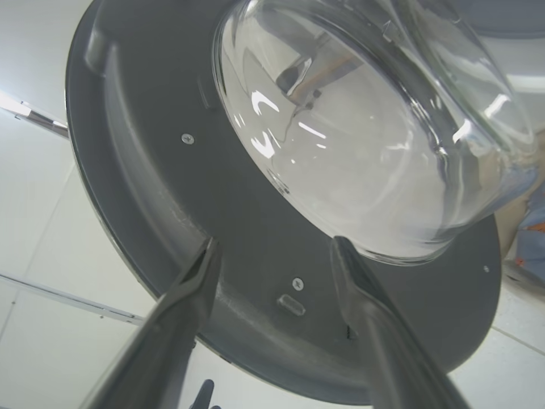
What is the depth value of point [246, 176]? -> 16.8 cm.
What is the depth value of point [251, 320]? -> 13.7 cm.
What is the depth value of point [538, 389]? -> 39.8 cm.
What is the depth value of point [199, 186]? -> 14.9 cm.
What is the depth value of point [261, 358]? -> 13.5 cm.
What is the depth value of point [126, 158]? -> 14.3 cm.
